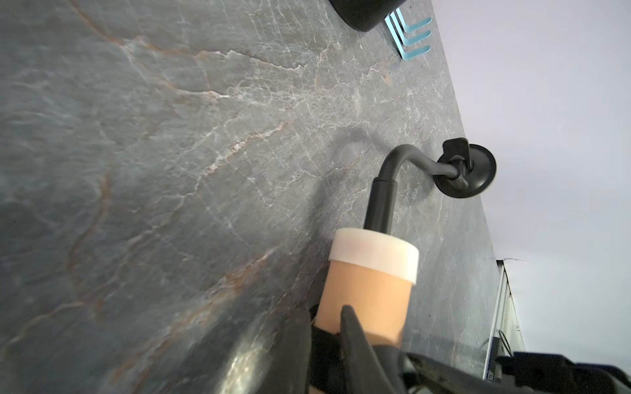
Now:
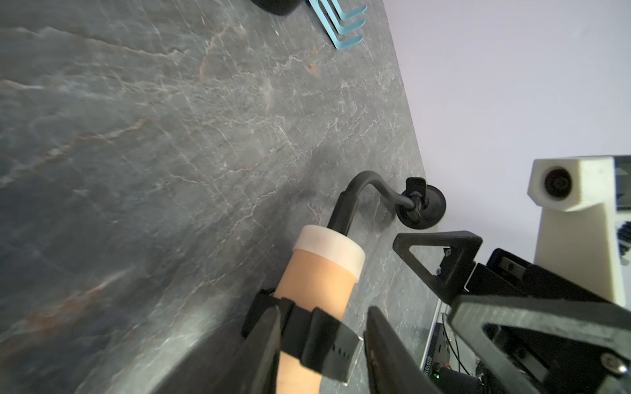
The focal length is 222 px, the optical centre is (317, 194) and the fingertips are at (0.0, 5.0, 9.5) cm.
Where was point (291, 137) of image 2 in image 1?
[374, 140]
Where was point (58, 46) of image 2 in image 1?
[236, 64]
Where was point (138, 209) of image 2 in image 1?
[282, 196]
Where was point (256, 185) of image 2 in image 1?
[353, 182]
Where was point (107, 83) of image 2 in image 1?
[262, 93]
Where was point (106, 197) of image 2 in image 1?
[264, 185]
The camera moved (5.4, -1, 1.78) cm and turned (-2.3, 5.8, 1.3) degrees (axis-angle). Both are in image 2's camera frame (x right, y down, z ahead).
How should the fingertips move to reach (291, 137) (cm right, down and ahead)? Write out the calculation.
Match in image 1: (374, 140)
Lens distortion: small
Without the rotation = (374, 140) rotated by (2.3, -5.8, -1.3) degrees = (350, 131)
Disparity in x = 350 - 291 = 59 px
Pixels from centre = 350 - 317 = 33 px
Depth = (focal length · move right - pixels from centre · move ahead) / disparity = (222 · 5.4 - 33 · 1.78) / 59 = (1198.8 - 58.74) / 59 = 1140.06 / 59 = 19.3 cm
Right of the camera ≈ -2.3 cm
Down from the camera ≈ -4.7 cm
From the fingertips = (right, down, depth) - fingertips = (-2.3, -4.7, 19.3) - (0.0, 5.0, 9.5) = (-2.3, -9.7, 9.8) cm
Would the fingertips close on that exact spot? no
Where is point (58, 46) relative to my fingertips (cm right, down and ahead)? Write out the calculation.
Match in image 1: (236, 64)
Lens distortion: small
Without the rotation = (236, 64) rotated by (2.3, -5.8, -1.3) degrees = (204, 48)
Disparity in x = 204 - 58 = 146 px
Pixels from centre = 204 - 317 = -113 px
Depth = (focal length · move right - pixels from centre · move ahead) / disparity = (222 · 5.4 - (-113) · 1.78) / 146 = (1198.8 - (-201.14)) / 146 = 1399.94 / 146 = 9.6 cm
Right of the camera ≈ -11.2 cm
Down from the camera ≈ -6.0 cm
From the fingertips = (right, down, depth) - fingertips = (-11.2, -6.0, 9.6) - (0.0, 5.0, 9.5) = (-11.2, -11.0, 0.1) cm
Would the fingertips close on that exact spot? no
